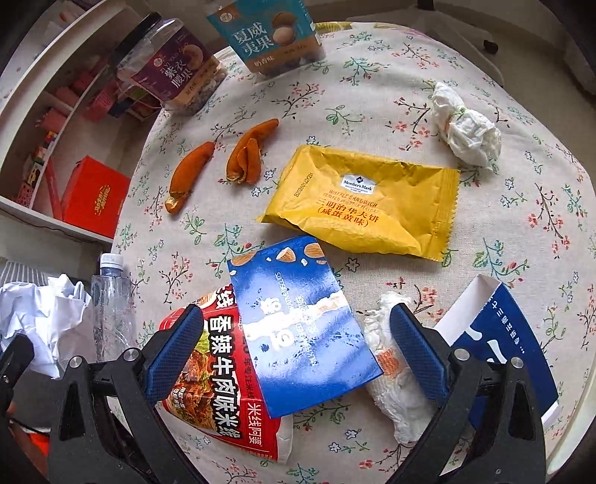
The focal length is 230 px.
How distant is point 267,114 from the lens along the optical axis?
205 mm

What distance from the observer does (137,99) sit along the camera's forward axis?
754 mm

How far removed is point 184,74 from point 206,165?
0.482 ft

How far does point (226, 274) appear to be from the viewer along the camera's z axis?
181 mm

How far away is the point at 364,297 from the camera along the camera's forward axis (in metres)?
0.14

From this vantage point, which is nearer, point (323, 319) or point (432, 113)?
point (323, 319)

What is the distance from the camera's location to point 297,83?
202 millimetres

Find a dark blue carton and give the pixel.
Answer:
[514, 346]

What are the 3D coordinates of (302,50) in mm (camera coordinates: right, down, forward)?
(5, -214, 189)

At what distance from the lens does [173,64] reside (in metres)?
0.19

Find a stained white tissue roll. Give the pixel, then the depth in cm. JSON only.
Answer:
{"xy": [391, 372], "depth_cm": 9.9}

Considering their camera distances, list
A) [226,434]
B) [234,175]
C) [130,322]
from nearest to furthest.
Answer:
[226,434] → [234,175] → [130,322]

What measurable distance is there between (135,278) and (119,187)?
72.9 cm

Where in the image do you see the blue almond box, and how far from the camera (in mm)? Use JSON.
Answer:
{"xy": [298, 335], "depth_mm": 101}

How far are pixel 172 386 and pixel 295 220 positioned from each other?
11.7 cm

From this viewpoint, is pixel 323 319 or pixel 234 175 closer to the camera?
pixel 323 319

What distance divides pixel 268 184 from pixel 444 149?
0.15 m

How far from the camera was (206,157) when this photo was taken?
0.717 ft

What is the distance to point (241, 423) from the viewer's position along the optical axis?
102mm

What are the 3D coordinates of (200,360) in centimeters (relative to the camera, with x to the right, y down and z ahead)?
(-6.0, 7.2, 11.8)
